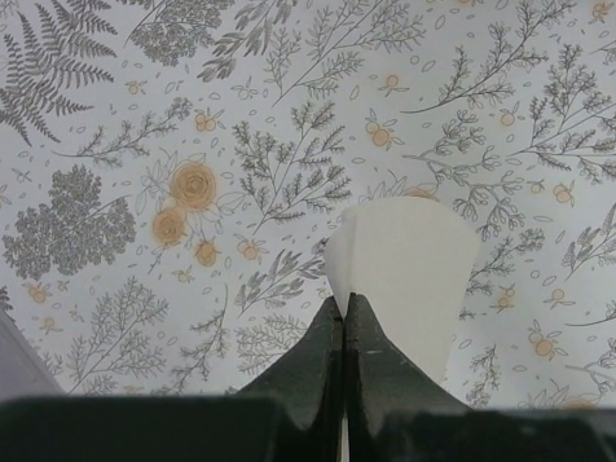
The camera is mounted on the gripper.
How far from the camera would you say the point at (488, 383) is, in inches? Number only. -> 15.0
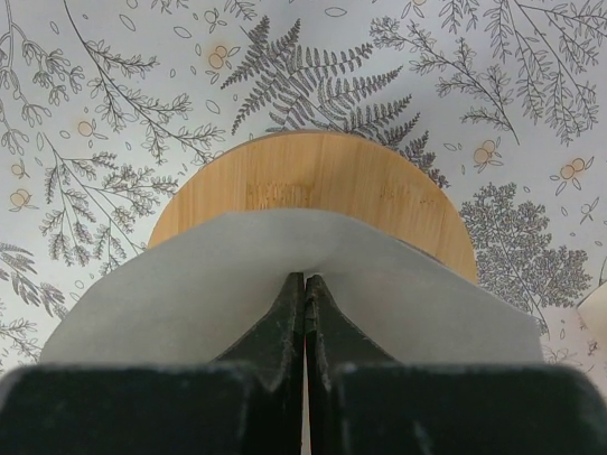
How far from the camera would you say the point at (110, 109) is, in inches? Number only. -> 10.8
